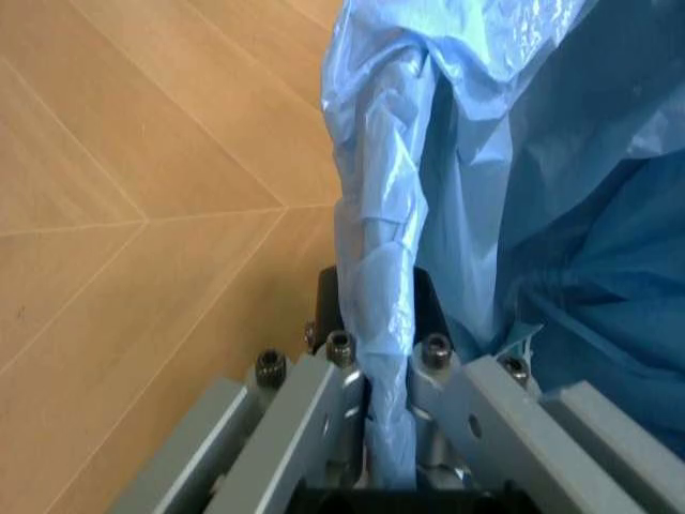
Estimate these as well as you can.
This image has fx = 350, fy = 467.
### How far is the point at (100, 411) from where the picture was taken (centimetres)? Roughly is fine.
40 centimetres

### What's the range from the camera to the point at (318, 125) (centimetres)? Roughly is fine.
57 centimetres

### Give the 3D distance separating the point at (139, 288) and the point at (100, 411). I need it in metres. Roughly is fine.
0.12 metres

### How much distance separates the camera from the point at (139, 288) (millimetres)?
457 millimetres

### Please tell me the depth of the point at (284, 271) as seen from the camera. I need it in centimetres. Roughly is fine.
48 centimetres

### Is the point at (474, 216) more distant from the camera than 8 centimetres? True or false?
True

